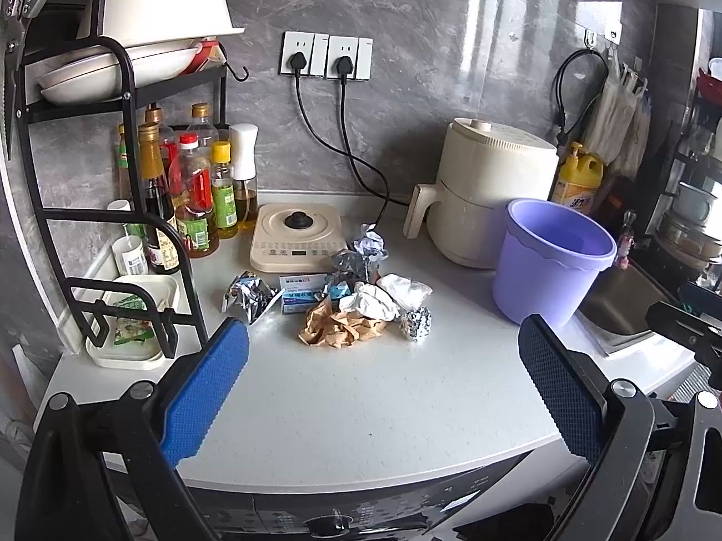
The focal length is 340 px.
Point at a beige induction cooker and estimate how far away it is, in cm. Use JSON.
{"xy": [297, 237], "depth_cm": 61.0}
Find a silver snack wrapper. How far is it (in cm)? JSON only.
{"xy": [247, 298], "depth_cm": 44.1}
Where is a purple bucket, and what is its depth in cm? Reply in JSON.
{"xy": [553, 255], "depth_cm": 41.7}
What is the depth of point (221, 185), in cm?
57.8
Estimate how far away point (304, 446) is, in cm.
29.8
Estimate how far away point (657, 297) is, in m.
0.64
